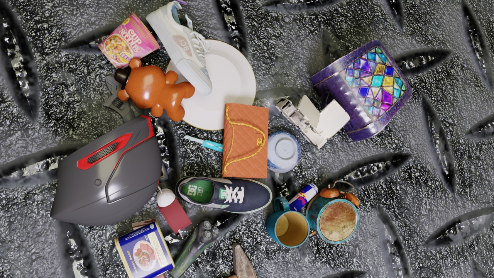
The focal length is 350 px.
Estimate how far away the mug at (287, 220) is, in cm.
84.4
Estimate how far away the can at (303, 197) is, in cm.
89.7
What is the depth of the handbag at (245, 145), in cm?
84.6
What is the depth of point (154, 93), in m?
0.751
